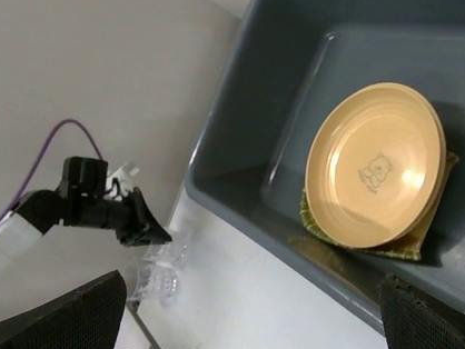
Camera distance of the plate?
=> Approx. 54.4 centimetres
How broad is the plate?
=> Approx. 20.0 centimetres
